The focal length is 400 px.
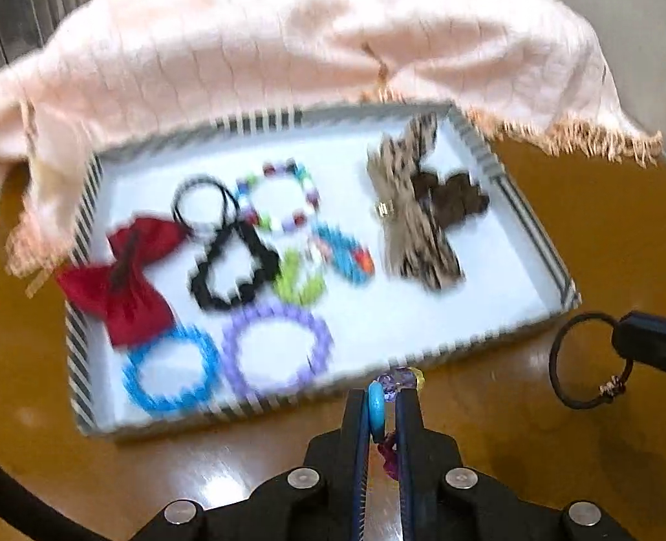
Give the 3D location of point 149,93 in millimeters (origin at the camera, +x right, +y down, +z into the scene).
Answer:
(-171, -162, 310)

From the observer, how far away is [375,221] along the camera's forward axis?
0.300 m

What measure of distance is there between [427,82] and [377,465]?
378mm

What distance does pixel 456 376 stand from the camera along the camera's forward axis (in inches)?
9.44

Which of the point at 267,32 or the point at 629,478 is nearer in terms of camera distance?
the point at 629,478

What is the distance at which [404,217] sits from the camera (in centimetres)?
28.2

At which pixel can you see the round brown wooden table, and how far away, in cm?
(630, 253), 30.9 cm

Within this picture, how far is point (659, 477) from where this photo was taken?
192mm

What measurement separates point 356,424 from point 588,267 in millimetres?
298

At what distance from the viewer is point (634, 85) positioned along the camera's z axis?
43.6 cm

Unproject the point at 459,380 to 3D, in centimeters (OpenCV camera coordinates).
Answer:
(8.0, 7.0, 23.8)

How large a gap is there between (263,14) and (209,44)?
0.182ft

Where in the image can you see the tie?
(585, 360)

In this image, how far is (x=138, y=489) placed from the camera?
0.191 metres

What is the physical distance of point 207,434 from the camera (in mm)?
213

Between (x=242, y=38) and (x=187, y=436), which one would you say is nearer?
(x=187, y=436)

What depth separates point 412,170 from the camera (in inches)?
11.34

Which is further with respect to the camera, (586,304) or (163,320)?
(586,304)

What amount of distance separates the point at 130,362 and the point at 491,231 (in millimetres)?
284
